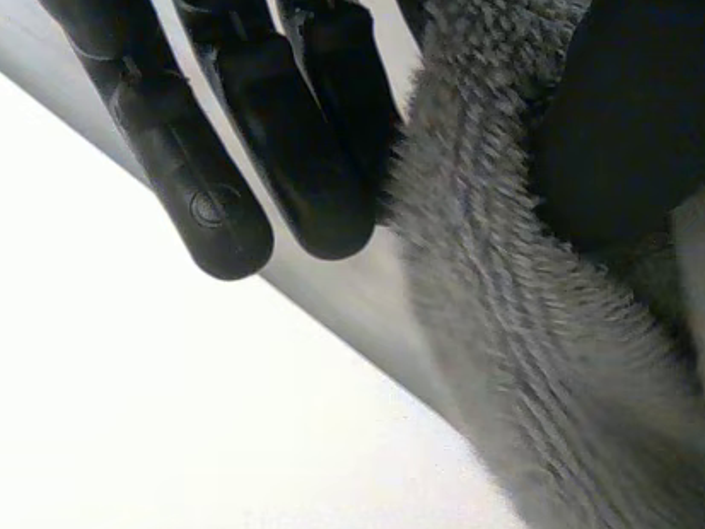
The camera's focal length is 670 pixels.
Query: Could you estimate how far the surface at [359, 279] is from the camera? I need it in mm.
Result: About 464 mm from the camera.
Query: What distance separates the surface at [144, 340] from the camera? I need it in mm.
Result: I'd say 424 mm.
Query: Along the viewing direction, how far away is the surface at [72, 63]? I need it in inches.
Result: Roughly 19.5 in from the viewpoint.
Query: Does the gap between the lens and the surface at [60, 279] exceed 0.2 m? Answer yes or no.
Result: Yes.
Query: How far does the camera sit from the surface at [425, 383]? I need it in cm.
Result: Close to 46.1 cm.
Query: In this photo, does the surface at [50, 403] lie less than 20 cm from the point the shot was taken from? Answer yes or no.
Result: No.
